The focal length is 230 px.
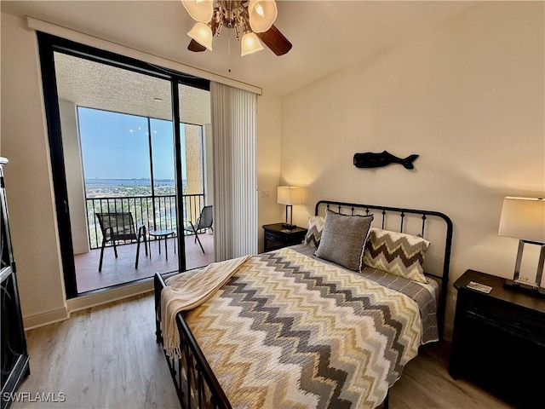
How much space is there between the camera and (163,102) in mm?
3848

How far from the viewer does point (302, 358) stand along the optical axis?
100cm

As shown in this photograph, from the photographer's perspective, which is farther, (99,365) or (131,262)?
(131,262)

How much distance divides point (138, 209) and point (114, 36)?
10.7 ft

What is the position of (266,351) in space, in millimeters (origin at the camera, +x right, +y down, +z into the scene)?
(-25, 667, 1040)

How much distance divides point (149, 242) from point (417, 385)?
4.31 metres

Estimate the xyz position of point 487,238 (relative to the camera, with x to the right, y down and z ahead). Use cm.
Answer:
(164, 26, 175)

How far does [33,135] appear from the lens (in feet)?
6.62

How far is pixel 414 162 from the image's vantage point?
2115 mm

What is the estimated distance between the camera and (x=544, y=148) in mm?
1498

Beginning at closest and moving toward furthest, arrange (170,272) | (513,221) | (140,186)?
(513,221), (170,272), (140,186)

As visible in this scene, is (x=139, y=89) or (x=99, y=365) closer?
(x=99, y=365)

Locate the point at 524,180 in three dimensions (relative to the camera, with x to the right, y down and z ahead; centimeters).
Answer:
(174, -17, 158)

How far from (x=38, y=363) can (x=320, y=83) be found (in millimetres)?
3810

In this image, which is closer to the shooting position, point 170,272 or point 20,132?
point 20,132

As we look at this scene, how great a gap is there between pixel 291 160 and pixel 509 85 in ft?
7.54

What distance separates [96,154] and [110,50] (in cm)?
232

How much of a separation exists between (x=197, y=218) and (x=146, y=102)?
101 inches

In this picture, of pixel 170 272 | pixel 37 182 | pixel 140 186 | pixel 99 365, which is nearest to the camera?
pixel 99 365

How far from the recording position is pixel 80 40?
6.70 feet

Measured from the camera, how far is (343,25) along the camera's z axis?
1.92 metres

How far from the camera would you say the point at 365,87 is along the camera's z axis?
2438 mm

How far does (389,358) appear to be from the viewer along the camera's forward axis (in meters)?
1.27
